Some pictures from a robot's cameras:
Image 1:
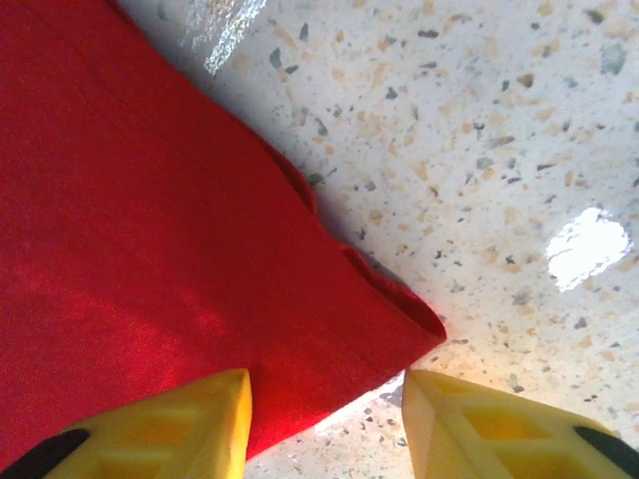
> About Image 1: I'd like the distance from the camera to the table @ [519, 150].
From where the picture was taken, the table @ [519, 150] is about 2.7 inches away.
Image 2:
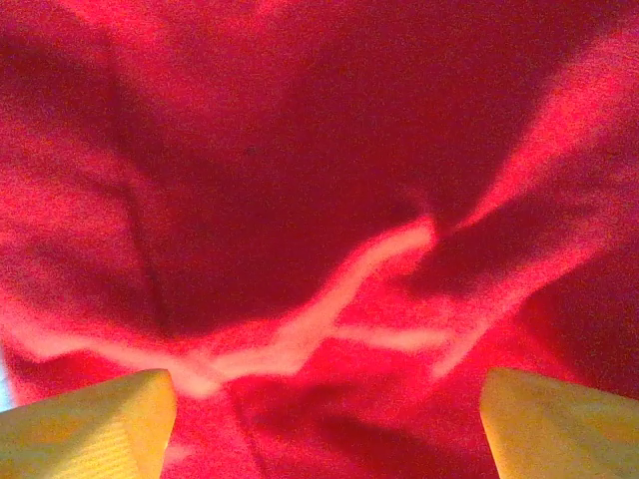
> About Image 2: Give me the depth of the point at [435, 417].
From the lens, the point at [435, 417] is about 4.6 inches away.
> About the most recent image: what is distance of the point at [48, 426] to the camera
The depth of the point at [48, 426] is 2.7 inches.
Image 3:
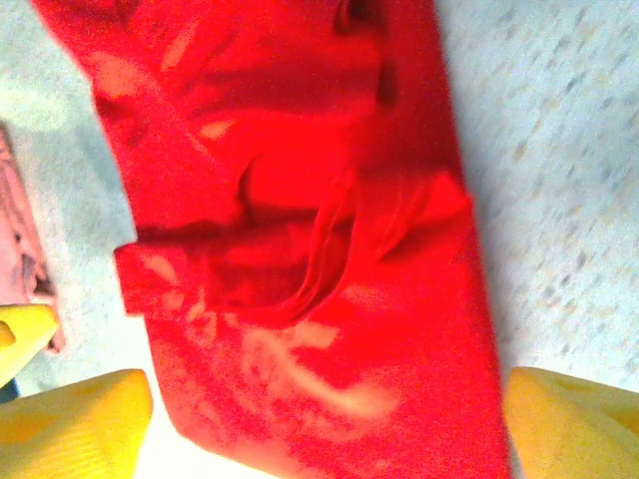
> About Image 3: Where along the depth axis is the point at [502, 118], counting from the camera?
The point at [502, 118] lies at roughly 5.3 inches from the camera.
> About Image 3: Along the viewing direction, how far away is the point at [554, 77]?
From where the picture was taken, the point at [554, 77] is about 4.8 inches away.
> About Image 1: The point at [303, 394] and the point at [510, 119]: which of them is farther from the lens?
Ranking the point at [303, 394] and the point at [510, 119] by depth, the farther comes out as the point at [303, 394].
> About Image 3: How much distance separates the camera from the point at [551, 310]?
From the lens, the point at [551, 310] is about 5.5 inches away.
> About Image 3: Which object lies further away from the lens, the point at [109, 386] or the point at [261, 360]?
As for the point at [109, 386] and the point at [261, 360], the farther away is the point at [261, 360].
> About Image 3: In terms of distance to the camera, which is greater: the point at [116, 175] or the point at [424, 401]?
Of the pair the point at [116, 175] and the point at [424, 401], the one farther out is the point at [116, 175].
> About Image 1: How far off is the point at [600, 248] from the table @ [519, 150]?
distance from the table @ [519, 150] to the point at [600, 248] is roughly 1.0 inches
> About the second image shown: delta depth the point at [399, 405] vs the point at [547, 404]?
The front-to-back separation from the point at [547, 404] back to the point at [399, 405] is 1.8 inches.
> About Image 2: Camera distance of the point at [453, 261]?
Relative to the camera, the point at [453, 261] sits at a depth of 4.1 inches.
